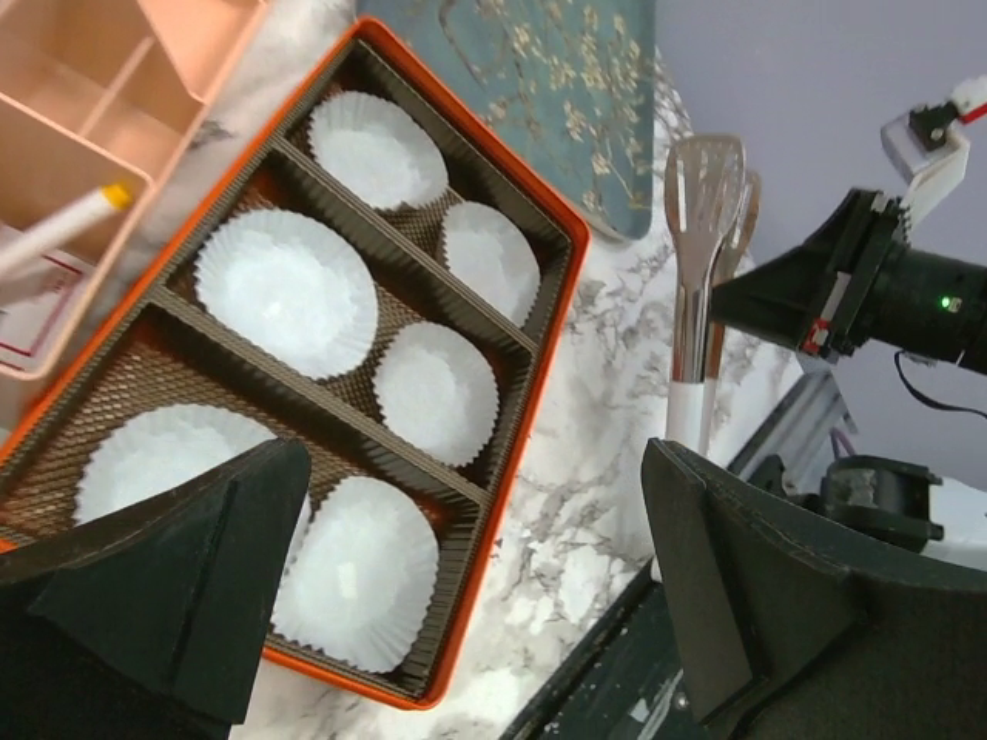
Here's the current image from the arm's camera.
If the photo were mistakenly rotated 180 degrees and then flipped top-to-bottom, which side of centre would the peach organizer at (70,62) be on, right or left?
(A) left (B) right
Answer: B
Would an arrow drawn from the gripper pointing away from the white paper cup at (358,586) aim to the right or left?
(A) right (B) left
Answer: A
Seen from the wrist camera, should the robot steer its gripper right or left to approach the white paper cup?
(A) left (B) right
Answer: A
